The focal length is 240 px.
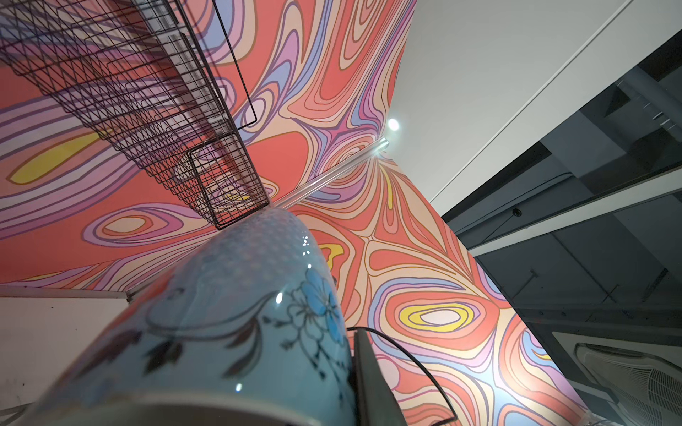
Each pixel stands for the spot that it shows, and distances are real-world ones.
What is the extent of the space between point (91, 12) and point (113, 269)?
55.2 cm

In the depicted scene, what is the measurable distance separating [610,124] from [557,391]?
1569 millimetres

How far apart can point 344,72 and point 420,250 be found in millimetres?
559

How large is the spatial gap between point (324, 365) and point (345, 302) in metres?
0.71

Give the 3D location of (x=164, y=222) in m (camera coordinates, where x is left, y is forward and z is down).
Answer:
(0.433, 0.576, 0.030)

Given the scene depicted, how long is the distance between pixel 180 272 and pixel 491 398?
0.92 m

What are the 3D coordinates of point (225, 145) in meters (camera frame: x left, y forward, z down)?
(0.207, 0.418, -0.104)

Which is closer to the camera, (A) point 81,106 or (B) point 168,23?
(B) point 168,23

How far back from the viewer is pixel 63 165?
351mm

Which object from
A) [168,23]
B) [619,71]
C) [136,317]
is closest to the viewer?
[136,317]

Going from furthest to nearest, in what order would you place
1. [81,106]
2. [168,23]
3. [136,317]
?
[81,106] > [168,23] > [136,317]

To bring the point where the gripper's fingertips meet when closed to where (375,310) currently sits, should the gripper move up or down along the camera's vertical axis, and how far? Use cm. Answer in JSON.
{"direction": "down", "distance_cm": 24.3}

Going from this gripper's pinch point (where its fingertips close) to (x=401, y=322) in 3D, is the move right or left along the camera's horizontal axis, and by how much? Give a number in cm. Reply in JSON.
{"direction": "right", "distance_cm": 18.1}

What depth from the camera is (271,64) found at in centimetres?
43.7

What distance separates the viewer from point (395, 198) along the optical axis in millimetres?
871

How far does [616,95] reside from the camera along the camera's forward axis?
146.3 centimetres

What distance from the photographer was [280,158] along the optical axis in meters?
0.66

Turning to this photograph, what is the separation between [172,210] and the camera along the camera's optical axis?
0.56 metres

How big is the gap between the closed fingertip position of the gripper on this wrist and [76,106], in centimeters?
43.6

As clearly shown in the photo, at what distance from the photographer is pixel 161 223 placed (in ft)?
1.88

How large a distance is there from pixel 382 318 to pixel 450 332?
21.2 cm

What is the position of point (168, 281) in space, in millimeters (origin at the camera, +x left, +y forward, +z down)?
(52, 70, 20)

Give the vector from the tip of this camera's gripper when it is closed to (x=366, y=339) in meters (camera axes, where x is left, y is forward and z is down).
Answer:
(-0.009, -0.009, -0.007)

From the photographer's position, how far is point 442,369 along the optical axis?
0.70 metres

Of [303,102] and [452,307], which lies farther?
[452,307]

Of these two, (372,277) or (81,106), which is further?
(372,277)

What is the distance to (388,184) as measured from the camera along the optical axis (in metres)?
0.89
